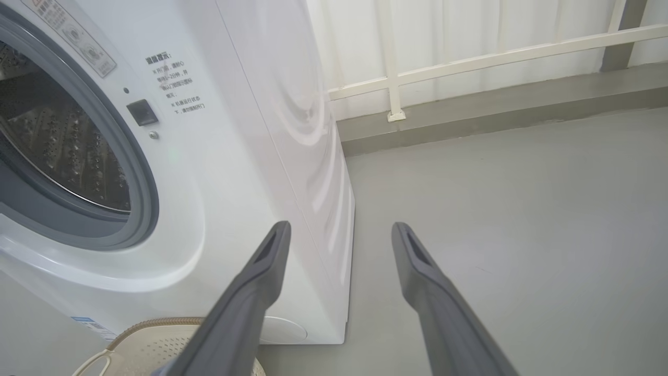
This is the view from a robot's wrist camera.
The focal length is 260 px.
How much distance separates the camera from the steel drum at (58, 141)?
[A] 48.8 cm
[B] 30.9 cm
A
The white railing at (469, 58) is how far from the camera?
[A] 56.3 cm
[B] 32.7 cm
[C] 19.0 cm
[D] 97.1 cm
D
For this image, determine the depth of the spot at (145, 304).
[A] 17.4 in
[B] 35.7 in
A
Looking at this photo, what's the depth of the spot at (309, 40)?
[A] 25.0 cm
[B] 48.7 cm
B
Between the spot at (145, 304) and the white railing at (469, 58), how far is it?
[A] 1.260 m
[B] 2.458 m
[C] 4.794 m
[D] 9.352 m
A
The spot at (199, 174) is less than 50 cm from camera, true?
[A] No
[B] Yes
B
